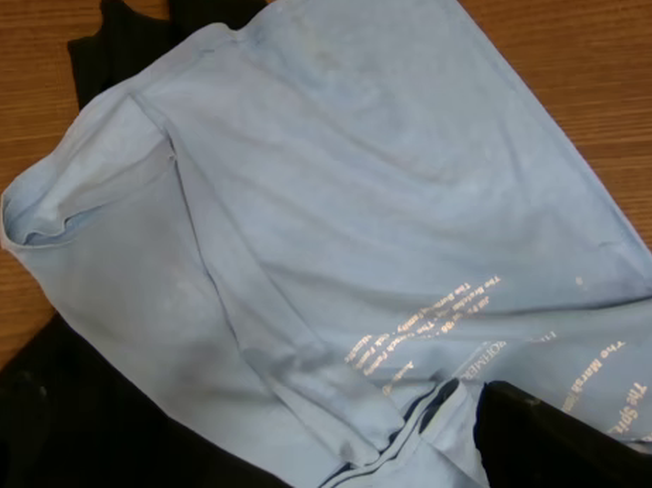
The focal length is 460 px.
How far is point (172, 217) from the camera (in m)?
0.33
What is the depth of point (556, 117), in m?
0.34
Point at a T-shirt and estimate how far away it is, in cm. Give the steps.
Pixel: (314, 224)
Opposite edges: (205, 435), (555, 124)
Span in the image = √((555 - 205)² + (435 - 124)²) = 468 px
Physical span ≈ 33.8 cm
Distance from the camera = focal length × physical span / span in the image = 460 × 33.8 / 468 = 33.2 cm
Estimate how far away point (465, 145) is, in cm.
33.9
